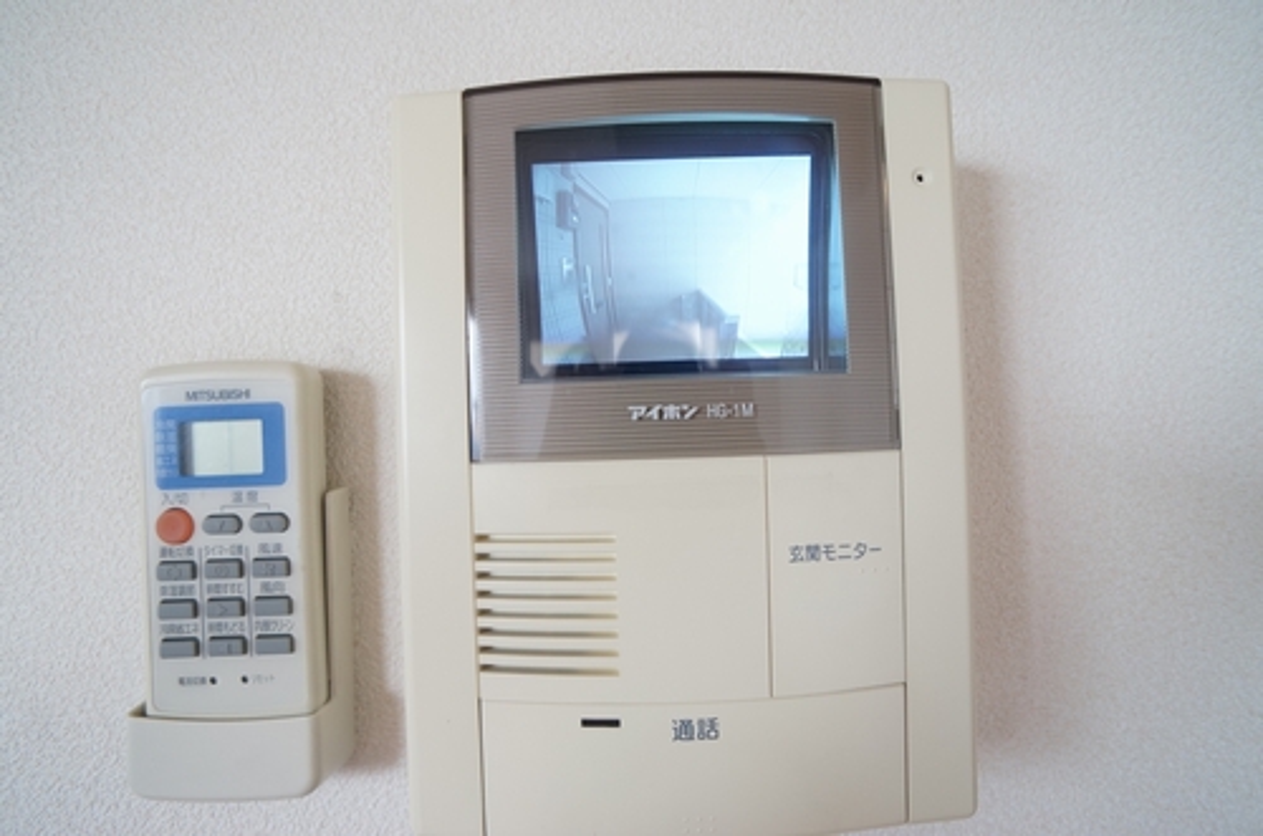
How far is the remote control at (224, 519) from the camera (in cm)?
28.4
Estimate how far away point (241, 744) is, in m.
0.272
